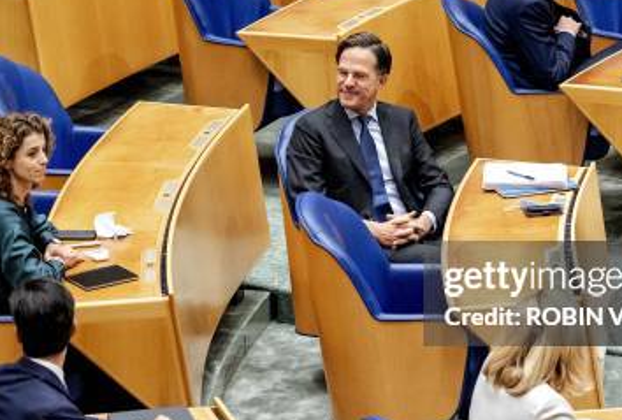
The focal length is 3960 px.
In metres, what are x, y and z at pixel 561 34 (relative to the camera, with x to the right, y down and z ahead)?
(0.87, -0.61, 13.84)

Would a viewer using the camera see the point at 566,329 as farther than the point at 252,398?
No

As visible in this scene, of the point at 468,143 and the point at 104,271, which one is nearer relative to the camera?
the point at 104,271

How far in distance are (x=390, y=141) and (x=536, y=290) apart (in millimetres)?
1463

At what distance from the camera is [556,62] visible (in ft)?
45.0

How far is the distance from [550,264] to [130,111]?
8.87 ft

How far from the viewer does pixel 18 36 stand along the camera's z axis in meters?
14.9

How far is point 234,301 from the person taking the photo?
44.1 ft

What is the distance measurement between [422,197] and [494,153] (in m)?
1.69

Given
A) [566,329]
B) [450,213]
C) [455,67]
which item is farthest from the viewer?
[455,67]

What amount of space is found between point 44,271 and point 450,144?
18.1 ft

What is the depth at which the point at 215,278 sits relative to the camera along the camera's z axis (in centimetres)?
1232

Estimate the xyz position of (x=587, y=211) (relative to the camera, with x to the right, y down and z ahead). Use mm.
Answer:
(836, 5, 11966)

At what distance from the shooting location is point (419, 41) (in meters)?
15.0

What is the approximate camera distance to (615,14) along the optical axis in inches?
603

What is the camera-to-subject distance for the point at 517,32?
45.1ft

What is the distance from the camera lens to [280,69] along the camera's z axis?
14.4m

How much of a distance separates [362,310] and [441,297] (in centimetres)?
45

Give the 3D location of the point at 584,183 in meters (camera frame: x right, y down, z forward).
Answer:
(0.83, -0.08, 12.00)

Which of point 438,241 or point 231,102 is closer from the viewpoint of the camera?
point 438,241

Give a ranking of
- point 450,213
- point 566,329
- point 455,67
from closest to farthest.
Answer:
point 566,329, point 450,213, point 455,67

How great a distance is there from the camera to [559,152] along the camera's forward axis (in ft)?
45.9

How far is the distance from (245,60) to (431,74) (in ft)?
2.44
